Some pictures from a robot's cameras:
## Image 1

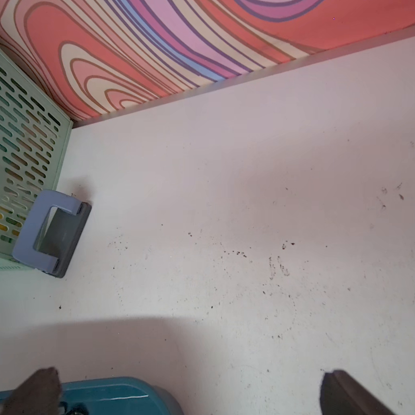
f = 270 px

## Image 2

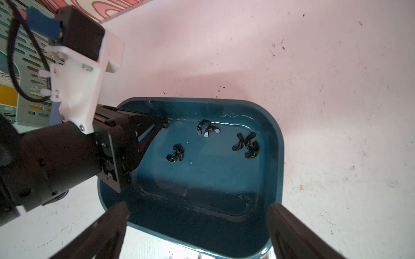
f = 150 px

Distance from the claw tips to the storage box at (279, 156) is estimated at 11.3 centimetres.
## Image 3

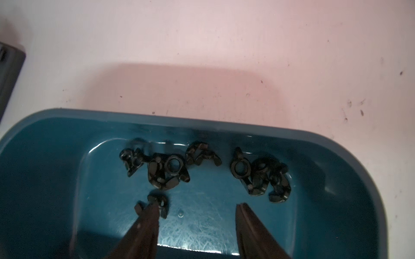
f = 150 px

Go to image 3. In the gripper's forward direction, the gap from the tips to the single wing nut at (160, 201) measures 4.0 centimetres.
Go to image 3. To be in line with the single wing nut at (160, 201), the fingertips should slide 4.1 centimetres to the left.
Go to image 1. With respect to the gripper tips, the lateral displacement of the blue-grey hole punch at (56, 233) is 20.7 centimetres to the left.
